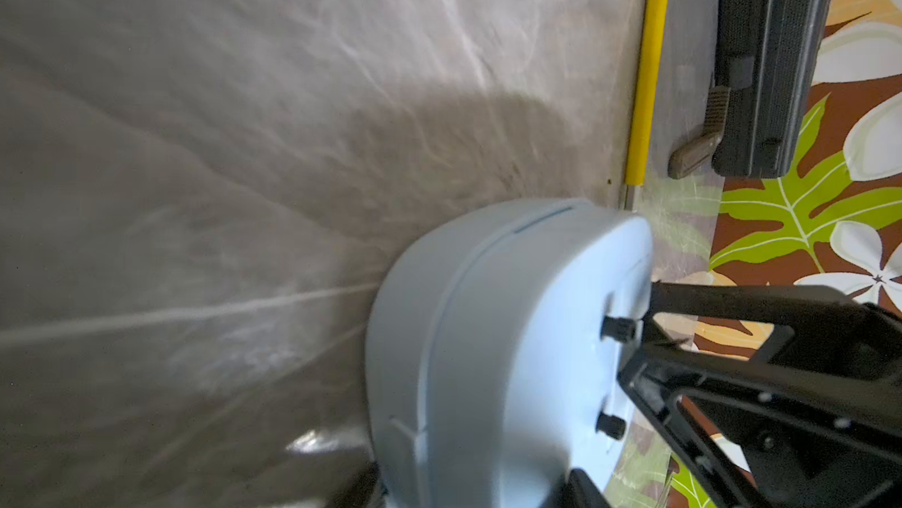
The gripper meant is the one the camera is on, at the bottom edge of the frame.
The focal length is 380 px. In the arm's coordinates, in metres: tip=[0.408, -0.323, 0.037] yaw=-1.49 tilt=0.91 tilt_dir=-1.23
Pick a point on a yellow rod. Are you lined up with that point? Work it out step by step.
Yellow rod: at (648, 67)
Spot straight below the gripper: (471, 495)
Gap right in the picture ≈ 0.150 m
Gap up in the picture ≈ 0.119 m
Picture right, in the arm's axes = (cos(yaw), sin(yaw)) = (cos(-1.49), sin(-1.49)) = (0.081, -0.997)
Picture up, in the arm's axes = (-sin(yaw), cos(yaw)) = (0.997, 0.081)
Move = gap right × picture right + gap up × picture up = 0.150 × (0.081, -0.997) + 0.119 × (0.997, 0.081) = (0.131, -0.140) m
Goal = tip + move = (0.408, -0.323) + (0.131, -0.140) = (0.539, -0.463) m
Distance to move = √(0.131² + (-0.140)²) = 0.192 m
Lined up (within 0.02 m)? 0.192 ≥ 0.02, so no
